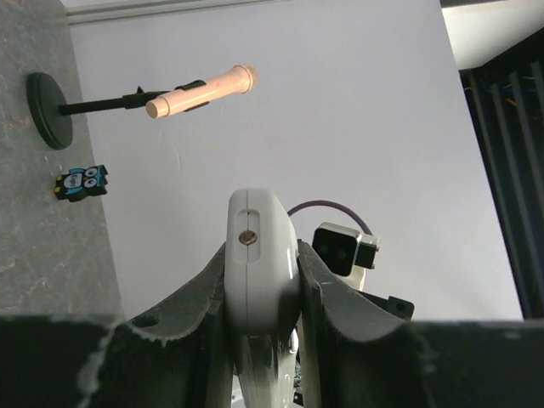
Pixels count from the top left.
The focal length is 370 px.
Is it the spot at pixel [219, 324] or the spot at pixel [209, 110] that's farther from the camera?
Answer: I think the spot at pixel [209, 110].
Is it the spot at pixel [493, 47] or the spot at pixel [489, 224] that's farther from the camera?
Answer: I think the spot at pixel [493, 47].
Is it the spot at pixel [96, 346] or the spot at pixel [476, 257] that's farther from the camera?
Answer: I think the spot at pixel [476, 257].
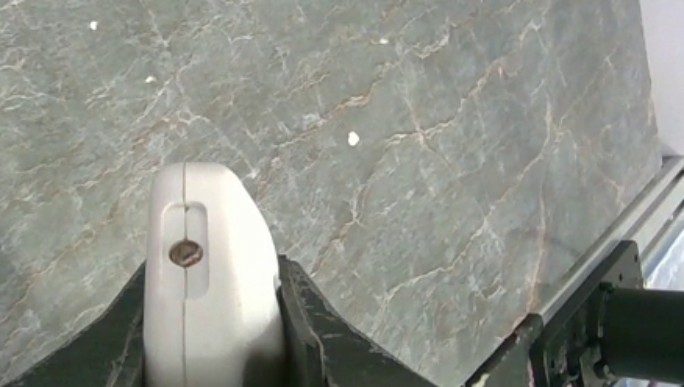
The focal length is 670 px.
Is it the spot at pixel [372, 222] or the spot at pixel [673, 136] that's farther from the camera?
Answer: I think the spot at pixel [673, 136].
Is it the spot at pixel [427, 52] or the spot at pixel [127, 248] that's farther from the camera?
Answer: I think the spot at pixel [427, 52].
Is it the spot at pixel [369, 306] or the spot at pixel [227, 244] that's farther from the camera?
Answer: I think the spot at pixel [369, 306].
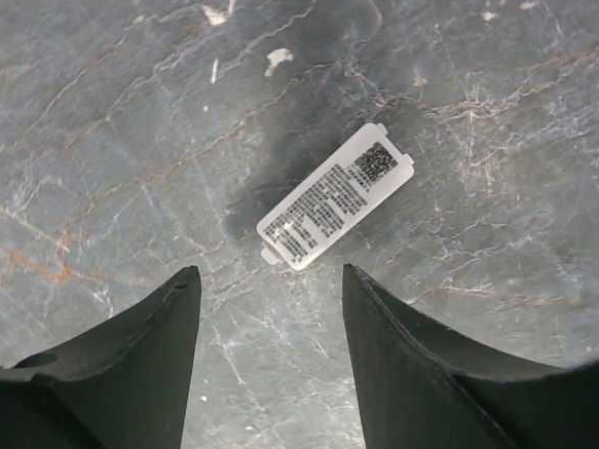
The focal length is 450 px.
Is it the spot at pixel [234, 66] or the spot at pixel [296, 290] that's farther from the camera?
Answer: I think the spot at pixel [296, 290].
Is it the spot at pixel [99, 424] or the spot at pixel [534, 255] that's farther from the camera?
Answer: I think the spot at pixel [534, 255].
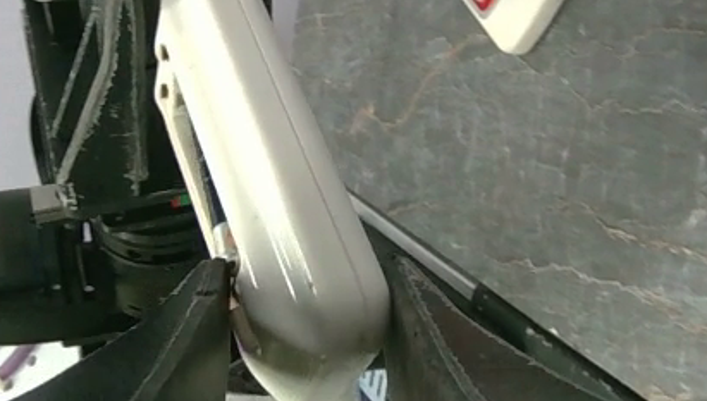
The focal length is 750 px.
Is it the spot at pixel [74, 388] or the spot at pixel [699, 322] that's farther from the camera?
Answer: I think the spot at pixel [699, 322].
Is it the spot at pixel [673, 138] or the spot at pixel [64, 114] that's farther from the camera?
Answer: I think the spot at pixel [673, 138].
